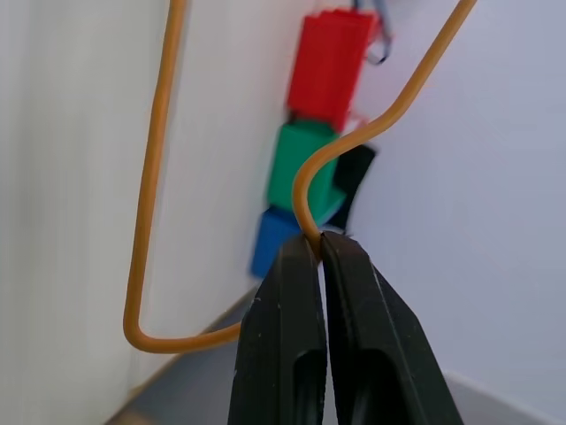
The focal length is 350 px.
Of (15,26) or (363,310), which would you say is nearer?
(363,310)

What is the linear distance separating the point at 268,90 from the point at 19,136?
26.2cm

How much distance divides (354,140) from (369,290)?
0.046 m

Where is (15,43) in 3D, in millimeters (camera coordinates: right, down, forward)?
(-109, -70, 142)

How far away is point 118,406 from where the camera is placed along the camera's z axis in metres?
0.331

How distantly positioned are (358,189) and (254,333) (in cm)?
57.3

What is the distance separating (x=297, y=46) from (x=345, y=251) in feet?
1.242

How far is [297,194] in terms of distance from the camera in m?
0.099

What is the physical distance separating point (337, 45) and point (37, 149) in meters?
0.315

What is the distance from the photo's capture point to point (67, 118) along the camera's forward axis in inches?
6.89

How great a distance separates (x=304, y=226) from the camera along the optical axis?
0.095 metres

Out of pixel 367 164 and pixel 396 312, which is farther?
pixel 367 164

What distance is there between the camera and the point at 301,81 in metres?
0.411

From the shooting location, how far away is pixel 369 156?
586 mm

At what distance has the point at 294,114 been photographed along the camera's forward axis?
0.444 meters

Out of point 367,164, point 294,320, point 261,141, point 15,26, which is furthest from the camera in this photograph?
point 367,164

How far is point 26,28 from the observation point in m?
0.144

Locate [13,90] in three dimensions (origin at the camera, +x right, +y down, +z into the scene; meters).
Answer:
(-0.115, -0.052, 0.148)

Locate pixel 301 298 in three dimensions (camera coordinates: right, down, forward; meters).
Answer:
(0.004, 0.016, 0.066)

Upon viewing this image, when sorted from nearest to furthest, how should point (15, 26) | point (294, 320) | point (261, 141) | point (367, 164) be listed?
point (294, 320) < point (15, 26) < point (261, 141) < point (367, 164)

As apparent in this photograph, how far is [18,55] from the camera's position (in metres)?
0.145

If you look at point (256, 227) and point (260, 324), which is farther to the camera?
point (256, 227)
